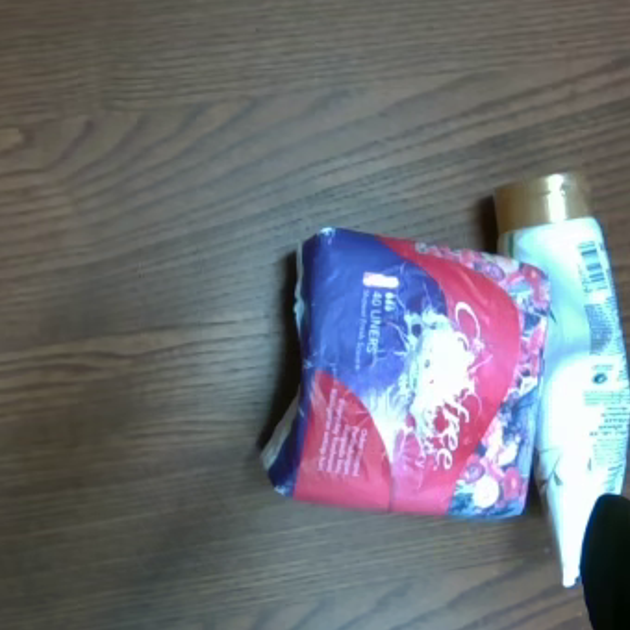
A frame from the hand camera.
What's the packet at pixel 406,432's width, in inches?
4.6in
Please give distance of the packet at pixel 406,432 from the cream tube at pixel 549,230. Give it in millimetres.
132mm
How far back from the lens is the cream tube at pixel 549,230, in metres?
0.311m
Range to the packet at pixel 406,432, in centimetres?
27.9cm
